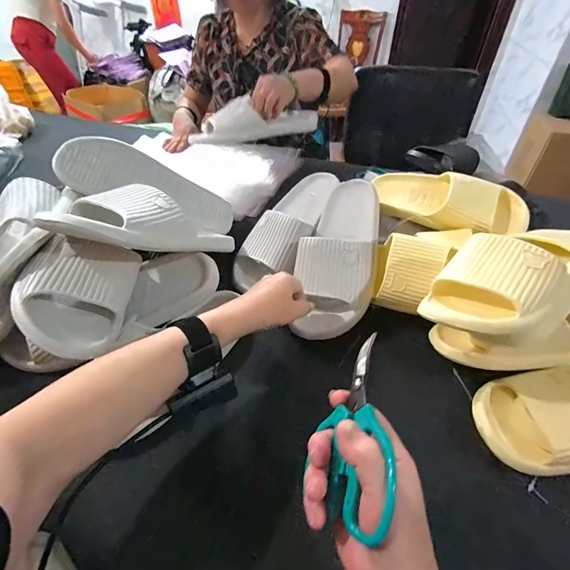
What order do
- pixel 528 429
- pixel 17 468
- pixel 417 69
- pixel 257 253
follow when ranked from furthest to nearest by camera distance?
pixel 417 69
pixel 257 253
pixel 528 429
pixel 17 468

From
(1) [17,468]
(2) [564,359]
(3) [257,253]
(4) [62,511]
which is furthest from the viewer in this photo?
(3) [257,253]

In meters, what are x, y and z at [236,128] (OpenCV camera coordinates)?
(-0.098, -0.317, 0.666)

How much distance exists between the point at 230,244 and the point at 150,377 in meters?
0.298

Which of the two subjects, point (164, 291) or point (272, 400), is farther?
point (164, 291)

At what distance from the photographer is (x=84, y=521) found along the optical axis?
11.43 inches

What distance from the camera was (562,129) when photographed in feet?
7.050

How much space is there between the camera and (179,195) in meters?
0.559

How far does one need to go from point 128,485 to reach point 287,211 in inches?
18.35

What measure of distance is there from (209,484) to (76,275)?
0.271 meters

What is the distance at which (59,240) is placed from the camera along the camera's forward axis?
0.380 m

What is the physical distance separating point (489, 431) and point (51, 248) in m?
0.526

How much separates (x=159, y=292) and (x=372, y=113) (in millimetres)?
1329

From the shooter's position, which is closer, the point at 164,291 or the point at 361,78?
the point at 164,291

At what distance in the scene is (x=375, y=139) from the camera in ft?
4.721

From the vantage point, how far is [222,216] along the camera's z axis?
0.605 metres

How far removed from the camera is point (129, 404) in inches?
11.16

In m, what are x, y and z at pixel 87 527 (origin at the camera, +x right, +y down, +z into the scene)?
(-0.174, 0.213, 0.290)

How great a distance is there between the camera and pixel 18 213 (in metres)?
0.377

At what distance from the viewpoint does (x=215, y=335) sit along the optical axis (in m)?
0.327

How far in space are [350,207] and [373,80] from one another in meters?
1.109

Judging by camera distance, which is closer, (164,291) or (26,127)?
(164,291)

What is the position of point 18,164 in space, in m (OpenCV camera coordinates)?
(-0.717, -0.325, 0.884)
